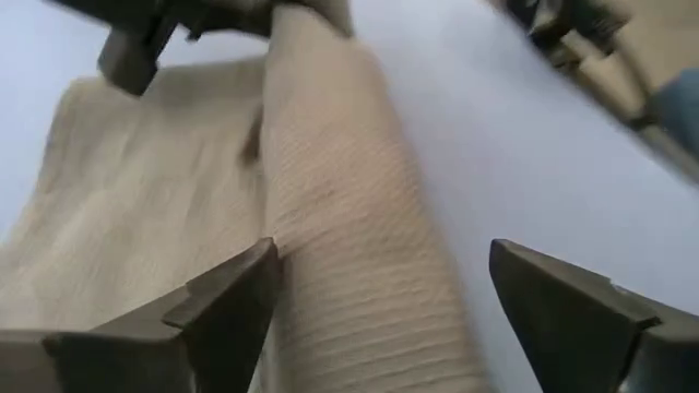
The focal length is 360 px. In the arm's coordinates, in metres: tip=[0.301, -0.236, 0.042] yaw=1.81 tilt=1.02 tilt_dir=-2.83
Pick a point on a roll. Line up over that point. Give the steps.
Roll: pixel (350, 251)
Going straight down, the gripper lands at: (385, 263)
Error right in the picture ≈ -0.010 m
Error up in the picture ≈ 0.005 m
Picture right, in the arm's axes = (cos(yaw), sin(yaw)) = (cos(1.81), sin(1.81)) = (-0.237, 0.972)
Picture up, in the arm's axes = (-sin(yaw), cos(yaw)) = (-0.972, -0.237)
Move = error right × picture right + error up × picture up = -0.010 × (-0.237, 0.972) + 0.005 × (-0.972, -0.237) = (-0.002, -0.011) m
Target = tip + move = (0.301, -0.236) + (-0.002, -0.011) = (0.299, -0.247) m
Distance to move = √((-0.002)² + (-0.011)²) = 0.011 m
Already lined up (within 0.02 m)? 0.011 < 0.02, so yes
